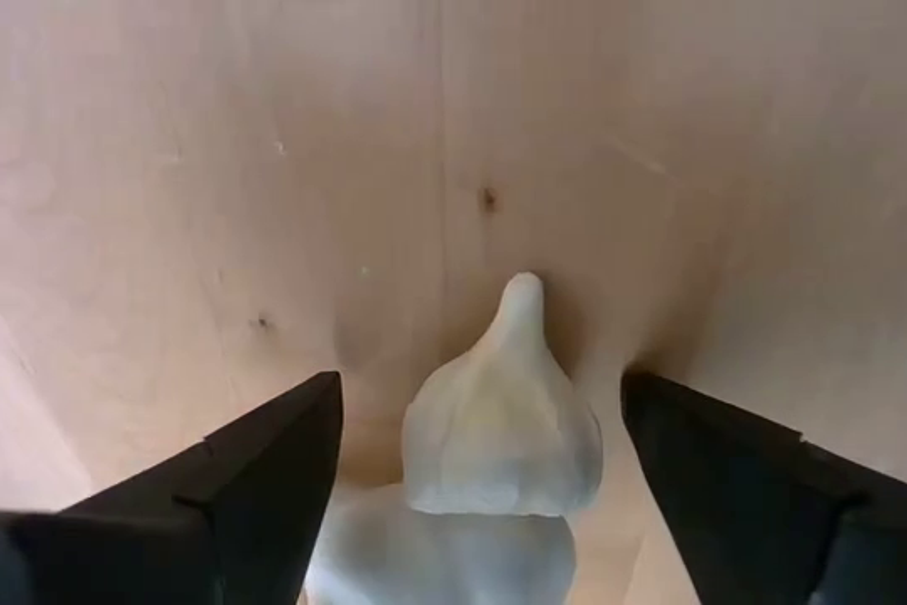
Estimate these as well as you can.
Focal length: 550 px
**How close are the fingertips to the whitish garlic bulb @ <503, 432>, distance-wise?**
Roughly 24 mm.

